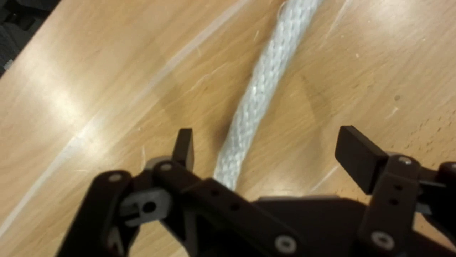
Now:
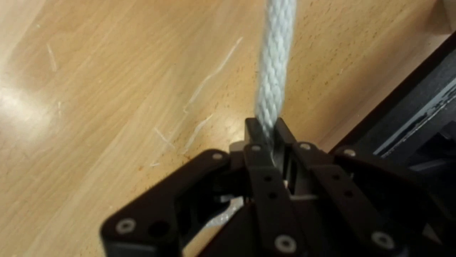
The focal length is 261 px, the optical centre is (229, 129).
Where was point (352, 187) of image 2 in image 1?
on the gripper
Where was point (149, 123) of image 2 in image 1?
hidden
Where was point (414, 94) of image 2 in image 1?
out of view
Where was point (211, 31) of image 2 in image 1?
[313, 149]
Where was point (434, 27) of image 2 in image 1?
out of view
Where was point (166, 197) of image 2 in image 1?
on the gripper
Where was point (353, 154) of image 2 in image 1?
on the gripper
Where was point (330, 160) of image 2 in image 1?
on the gripper
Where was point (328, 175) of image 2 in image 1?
on the gripper
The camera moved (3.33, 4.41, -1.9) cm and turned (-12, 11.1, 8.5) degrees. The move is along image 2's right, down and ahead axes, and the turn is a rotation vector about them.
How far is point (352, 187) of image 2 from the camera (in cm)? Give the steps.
In image 1: it moves with the camera, so can't triangulate
Depth by eye ≈ 9.0 cm
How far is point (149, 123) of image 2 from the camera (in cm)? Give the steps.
In image 1: hidden, so can't triangulate
Depth by eye ≈ 22.0 cm
